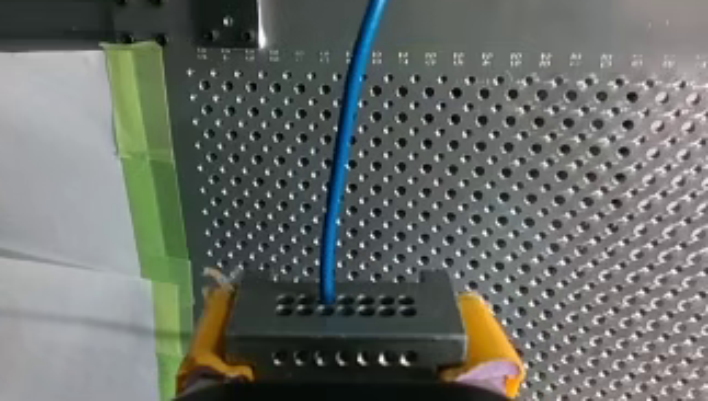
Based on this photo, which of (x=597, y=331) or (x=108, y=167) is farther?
(x=108, y=167)

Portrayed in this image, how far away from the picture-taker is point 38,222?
61.8 cm

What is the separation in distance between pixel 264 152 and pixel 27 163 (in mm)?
229

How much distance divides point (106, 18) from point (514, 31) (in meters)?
0.317

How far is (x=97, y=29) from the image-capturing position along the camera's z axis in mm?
533

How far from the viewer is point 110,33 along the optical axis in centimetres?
53.2

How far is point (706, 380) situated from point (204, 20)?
0.486 meters

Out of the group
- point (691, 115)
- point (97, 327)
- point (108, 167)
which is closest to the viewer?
point (691, 115)

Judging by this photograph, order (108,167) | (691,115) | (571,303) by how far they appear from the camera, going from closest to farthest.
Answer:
(691,115)
(571,303)
(108,167)

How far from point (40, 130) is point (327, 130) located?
26.2cm

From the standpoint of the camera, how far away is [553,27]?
0.461 m

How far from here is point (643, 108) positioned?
18.51 inches

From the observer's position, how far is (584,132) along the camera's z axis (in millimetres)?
483

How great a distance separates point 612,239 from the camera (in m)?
0.507

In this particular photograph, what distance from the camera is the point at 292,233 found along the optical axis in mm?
562

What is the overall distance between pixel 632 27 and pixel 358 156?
0.698 ft

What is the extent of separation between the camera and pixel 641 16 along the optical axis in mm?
447

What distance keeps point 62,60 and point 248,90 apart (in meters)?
0.164

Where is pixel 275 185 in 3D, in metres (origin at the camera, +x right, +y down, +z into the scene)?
(-0.066, -0.013, 0.548)

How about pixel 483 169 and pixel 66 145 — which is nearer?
pixel 483 169

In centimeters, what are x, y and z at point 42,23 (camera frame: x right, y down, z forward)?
(-25.7, -14.6, 54.4)

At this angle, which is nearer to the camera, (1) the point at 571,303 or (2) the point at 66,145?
(1) the point at 571,303

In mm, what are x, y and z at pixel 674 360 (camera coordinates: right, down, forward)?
(255, 128, 533)
